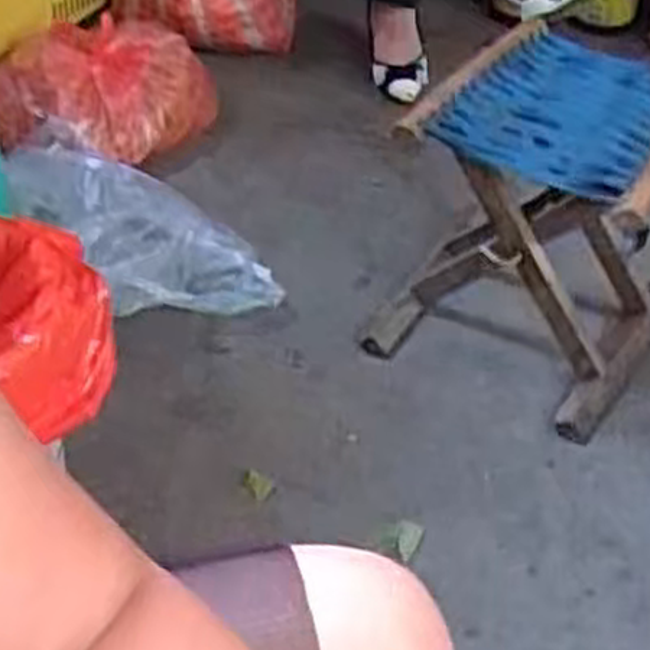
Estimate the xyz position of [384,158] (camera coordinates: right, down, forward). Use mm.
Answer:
(80, -221, 1482)

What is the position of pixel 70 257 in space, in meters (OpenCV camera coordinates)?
(-0.225, -0.059, 0.994)

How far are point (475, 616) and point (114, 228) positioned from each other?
23.85 inches

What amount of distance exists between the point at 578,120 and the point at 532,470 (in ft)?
1.17

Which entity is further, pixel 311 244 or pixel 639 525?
pixel 311 244

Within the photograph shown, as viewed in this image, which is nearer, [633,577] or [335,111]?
[633,577]

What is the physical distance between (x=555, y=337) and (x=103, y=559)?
958 mm

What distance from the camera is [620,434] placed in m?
1.18

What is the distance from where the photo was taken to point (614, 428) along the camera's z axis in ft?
3.88

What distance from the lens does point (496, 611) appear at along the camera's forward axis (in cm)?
103.9

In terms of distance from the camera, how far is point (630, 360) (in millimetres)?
1238

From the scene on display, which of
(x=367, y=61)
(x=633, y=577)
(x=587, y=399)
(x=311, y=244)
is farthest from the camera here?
(x=367, y=61)

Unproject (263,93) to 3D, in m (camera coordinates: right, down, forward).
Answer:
(-0.087, -0.330, 1.594)

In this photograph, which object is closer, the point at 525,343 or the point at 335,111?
the point at 525,343

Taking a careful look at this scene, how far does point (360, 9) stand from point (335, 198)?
0.37 m

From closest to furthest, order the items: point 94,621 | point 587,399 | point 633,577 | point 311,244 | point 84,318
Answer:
1. point 94,621
2. point 84,318
3. point 633,577
4. point 587,399
5. point 311,244

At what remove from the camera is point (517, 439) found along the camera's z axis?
117.9cm

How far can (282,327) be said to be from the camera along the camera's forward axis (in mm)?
1277

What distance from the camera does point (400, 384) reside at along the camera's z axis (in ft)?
4.05

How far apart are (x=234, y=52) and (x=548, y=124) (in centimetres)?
69.7

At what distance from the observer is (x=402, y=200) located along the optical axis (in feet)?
4.79

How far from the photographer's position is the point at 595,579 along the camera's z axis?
3.494ft

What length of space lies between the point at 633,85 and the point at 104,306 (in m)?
0.58
